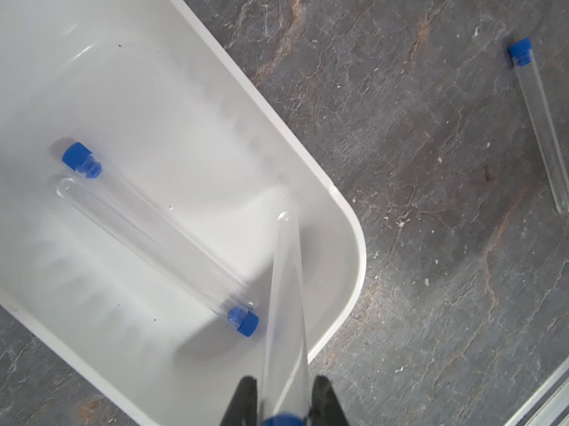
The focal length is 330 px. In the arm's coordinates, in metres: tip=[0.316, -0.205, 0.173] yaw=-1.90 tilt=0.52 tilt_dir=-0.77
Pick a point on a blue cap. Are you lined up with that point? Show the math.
Blue cap: pixel (519, 51)
Where the gripper would land: (282, 397)
Gap right in the image: about 0.253 m
Gap up in the image: about 0.182 m
Image right, in the arm's axes = (cos(yaw), sin(yaw)) = (cos(-1.90), sin(-1.90)) = (-0.323, -0.946)
Image up, in the arm's axes = (-sin(yaw), cos(yaw)) = (0.946, -0.323)
Move = gap right * image right + gap up * image up = 0.253 * (-0.323, -0.946) + 0.182 * (0.946, -0.323) = (0.090, -0.298) m
New position = tip + move = (0.316, -0.205) + (0.090, -0.298) = (0.406, -0.503) m
Length of the move = sqrt(0.090^2 + (-0.298)^2) = 0.311 m
Lined up (within 0.02 m)? 0.311 >= 0.02, so no
